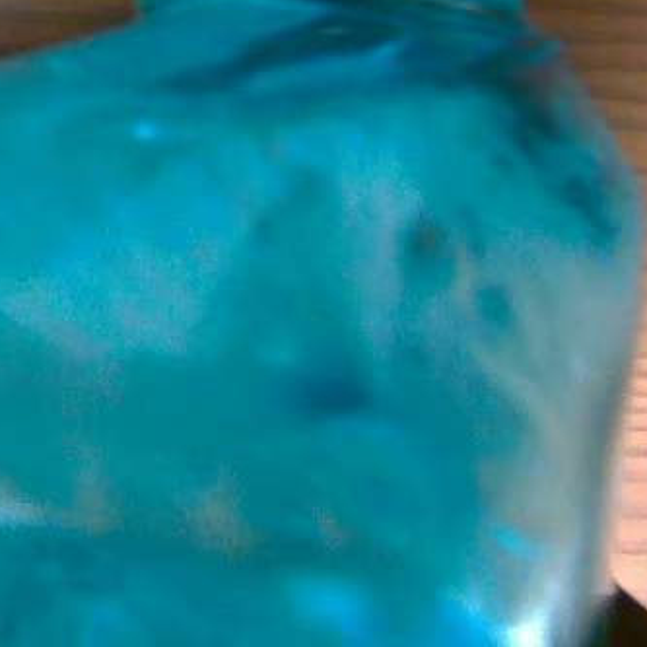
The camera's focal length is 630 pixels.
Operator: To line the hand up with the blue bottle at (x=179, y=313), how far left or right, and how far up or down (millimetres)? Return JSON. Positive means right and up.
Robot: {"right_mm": -19, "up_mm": 36}
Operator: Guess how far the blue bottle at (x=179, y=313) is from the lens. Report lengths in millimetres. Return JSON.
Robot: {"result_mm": 79}
